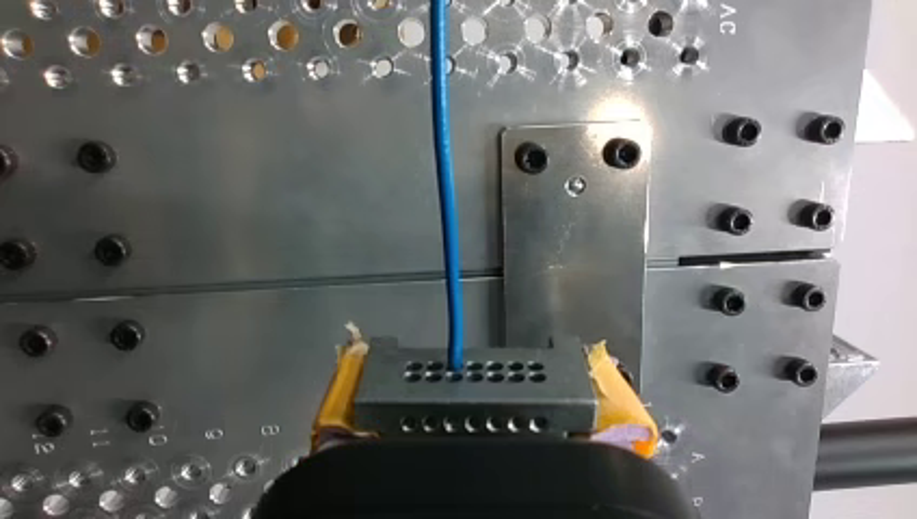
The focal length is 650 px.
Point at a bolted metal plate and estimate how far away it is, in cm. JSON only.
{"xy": [740, 450], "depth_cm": 25.7}
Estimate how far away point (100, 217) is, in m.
0.213
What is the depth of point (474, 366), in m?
0.119
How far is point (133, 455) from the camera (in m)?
0.237
